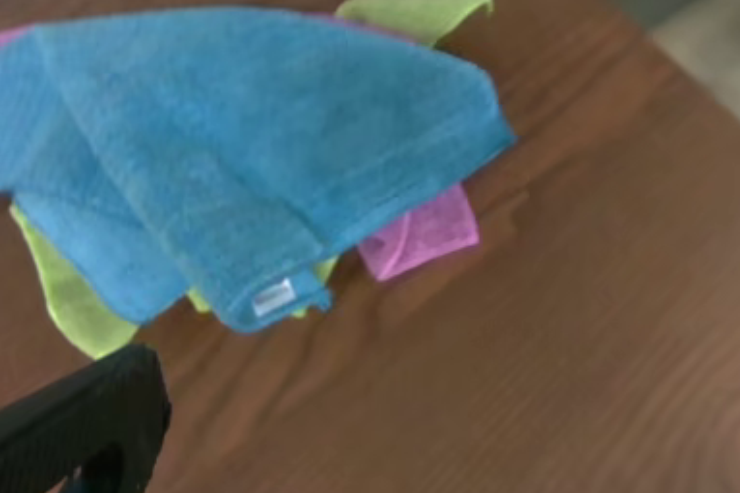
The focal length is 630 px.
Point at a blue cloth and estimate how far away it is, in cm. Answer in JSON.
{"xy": [207, 142], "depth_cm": 32.0}
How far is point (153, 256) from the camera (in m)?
0.303
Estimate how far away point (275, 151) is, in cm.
32.9
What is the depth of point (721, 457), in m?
0.327
